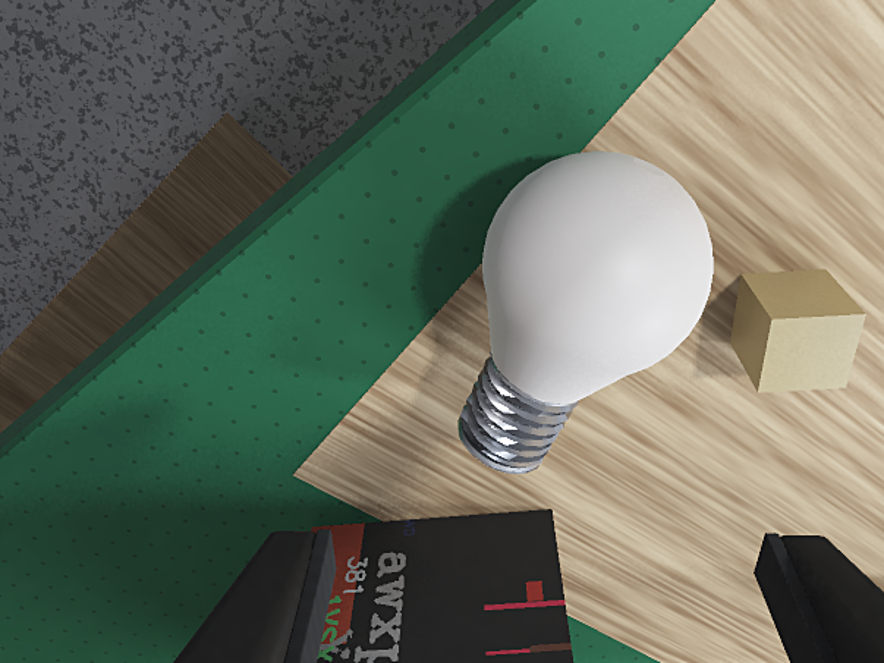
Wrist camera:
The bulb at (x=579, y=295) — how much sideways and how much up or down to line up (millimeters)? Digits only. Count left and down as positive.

[-10, -13]

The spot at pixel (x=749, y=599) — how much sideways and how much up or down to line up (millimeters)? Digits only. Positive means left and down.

[-94, +149]

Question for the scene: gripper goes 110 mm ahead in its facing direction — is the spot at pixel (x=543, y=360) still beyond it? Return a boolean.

false

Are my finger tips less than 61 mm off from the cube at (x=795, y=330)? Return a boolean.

false

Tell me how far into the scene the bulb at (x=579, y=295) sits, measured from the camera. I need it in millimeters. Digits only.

142

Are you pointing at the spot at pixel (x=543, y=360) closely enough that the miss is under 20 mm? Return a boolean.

true

